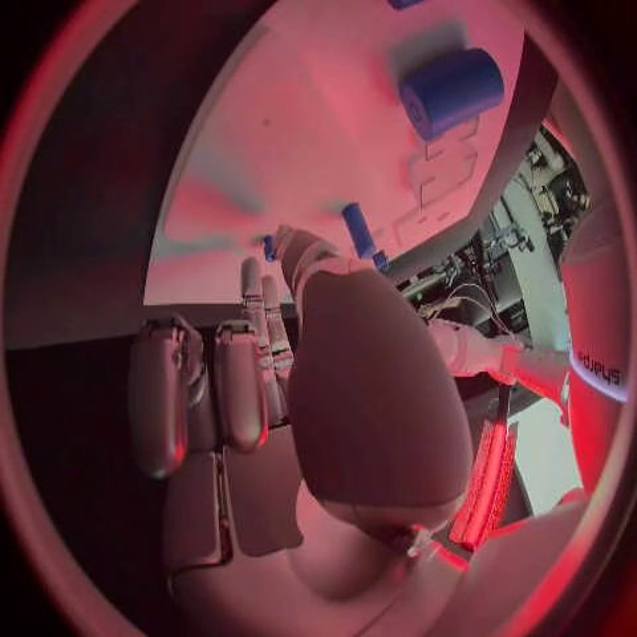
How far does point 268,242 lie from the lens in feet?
0.423

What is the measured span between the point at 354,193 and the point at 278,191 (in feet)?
0.225

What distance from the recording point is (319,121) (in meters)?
0.077

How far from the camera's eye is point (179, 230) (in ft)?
0.323

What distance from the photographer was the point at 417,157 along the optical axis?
4.54 inches

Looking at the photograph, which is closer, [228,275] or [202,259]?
[202,259]

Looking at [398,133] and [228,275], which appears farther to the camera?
[228,275]

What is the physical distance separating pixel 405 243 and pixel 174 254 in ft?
1.052

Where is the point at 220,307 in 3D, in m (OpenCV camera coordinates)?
(-0.134, -0.011, 0.237)

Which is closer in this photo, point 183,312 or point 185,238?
point 185,238

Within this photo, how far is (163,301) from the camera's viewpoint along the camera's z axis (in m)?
0.157

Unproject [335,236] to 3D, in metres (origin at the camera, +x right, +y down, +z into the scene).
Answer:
(0.023, -0.070, 0.190)

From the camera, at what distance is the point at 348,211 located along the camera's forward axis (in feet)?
0.445

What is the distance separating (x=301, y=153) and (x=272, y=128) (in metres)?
0.024

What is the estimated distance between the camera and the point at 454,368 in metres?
0.345

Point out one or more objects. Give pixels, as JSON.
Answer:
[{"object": "thick blue cylinder", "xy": [453, 92]}]

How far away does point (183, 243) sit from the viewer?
0.110m

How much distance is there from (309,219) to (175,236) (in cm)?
11.1
